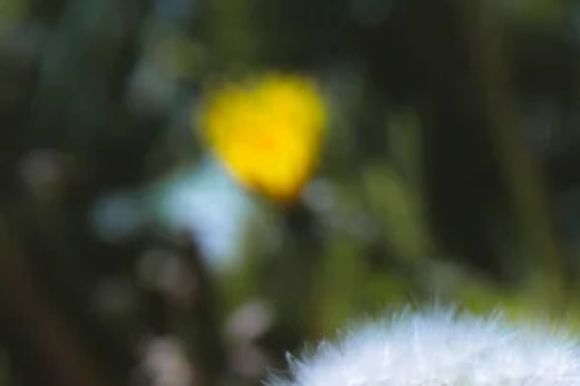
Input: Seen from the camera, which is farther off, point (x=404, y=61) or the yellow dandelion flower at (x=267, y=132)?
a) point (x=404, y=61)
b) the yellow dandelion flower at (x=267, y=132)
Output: a) point (x=404, y=61)
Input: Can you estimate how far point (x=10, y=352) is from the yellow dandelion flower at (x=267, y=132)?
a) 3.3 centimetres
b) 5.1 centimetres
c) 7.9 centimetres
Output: c) 7.9 centimetres
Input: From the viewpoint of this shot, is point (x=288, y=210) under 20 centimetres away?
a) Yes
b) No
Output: b) No
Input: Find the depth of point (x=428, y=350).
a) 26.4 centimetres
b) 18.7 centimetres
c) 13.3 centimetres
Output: a) 26.4 centimetres
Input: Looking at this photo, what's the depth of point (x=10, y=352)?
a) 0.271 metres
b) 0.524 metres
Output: b) 0.524 metres
